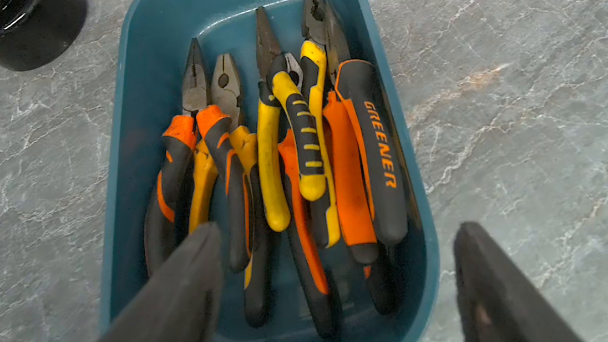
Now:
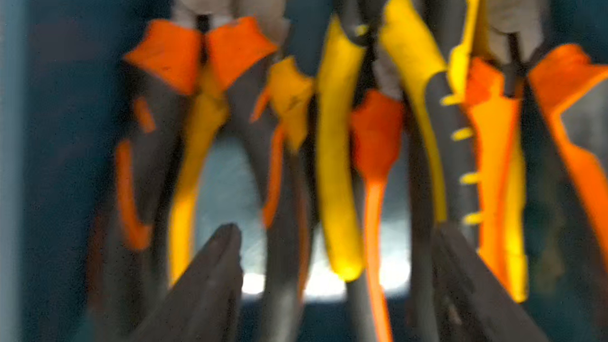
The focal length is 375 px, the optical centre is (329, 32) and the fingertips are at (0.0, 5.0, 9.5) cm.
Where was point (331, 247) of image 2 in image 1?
[269, 212]
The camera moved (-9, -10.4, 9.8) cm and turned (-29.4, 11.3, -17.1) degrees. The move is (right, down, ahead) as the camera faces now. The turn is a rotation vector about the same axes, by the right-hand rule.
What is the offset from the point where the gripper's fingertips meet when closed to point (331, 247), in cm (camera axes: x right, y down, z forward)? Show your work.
In image 1: (269, 212)
Lens distortion: small
Without the rotation = (269, 212) rotated by (29.4, -11.3, 17.1) degrees = (177, -22)
Shift in y = -22 - 247 = -269 px
Pixels from centre = -22 - 32 = -54 px
Depth = (focal length * move down - pixels from centre * move ahead) / shift = (375 * (-10.4) - (-54) * 9.8) / (-269) = (-3900 - (-529.2)) / (-269) = -3370.8 / (-269) = 12.5 cm
Right of the camera: about 0.1 cm
Down from the camera: about 6.7 cm
Offset = (right, down, depth) - fingertips = (0.1, 6.7, 12.5) - (0.0, 5.0, 9.5) = (0.1, 1.7, 3.0) cm
Is that point where the fingertips would close? no
